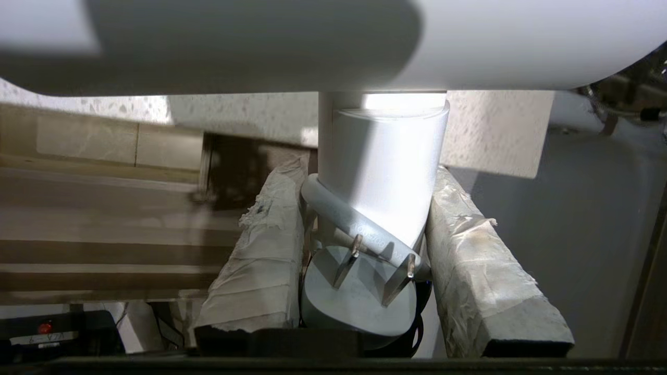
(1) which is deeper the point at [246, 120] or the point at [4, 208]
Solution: The point at [4, 208]
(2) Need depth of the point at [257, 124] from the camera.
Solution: About 27.1 cm
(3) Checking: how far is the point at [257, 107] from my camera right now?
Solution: About 26.9 cm
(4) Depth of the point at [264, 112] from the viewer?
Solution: About 27.1 cm
